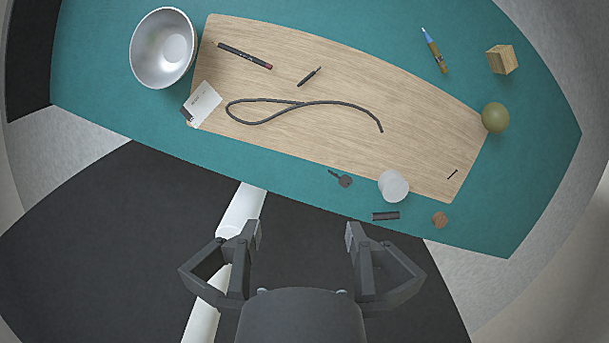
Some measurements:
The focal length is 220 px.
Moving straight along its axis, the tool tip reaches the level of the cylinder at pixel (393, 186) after 9.3 inches.
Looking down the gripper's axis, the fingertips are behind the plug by 10.3 inches.
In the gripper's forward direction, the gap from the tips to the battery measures 10.2 inches.
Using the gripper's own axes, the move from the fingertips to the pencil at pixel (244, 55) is 4.1 inches to the left, 5.7 inches up and 10.2 inches forward.
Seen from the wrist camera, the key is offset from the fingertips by 3.0 inches to the right.
